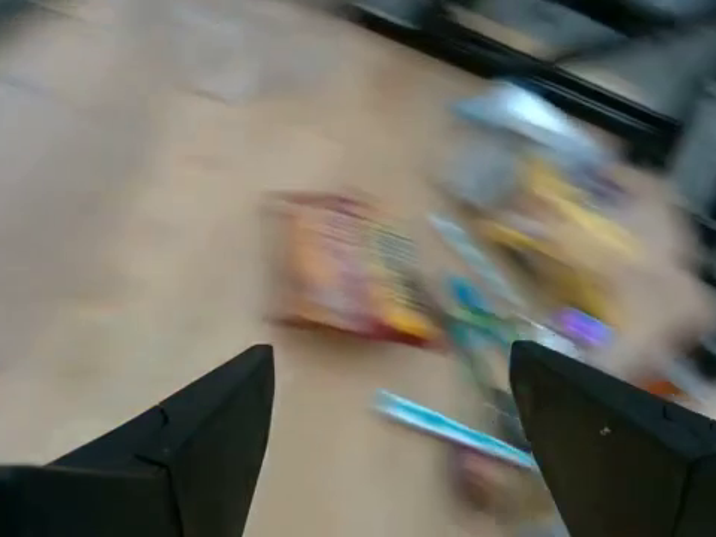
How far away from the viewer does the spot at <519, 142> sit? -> 15.8 in or so.
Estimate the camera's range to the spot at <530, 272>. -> 17.5 in or so.
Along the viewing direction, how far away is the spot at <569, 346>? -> The camera is 15.4 in from the spot at <569, 346>.
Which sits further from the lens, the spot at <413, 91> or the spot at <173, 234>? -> It's the spot at <413, 91>.
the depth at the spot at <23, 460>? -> Close to 9.4 in.
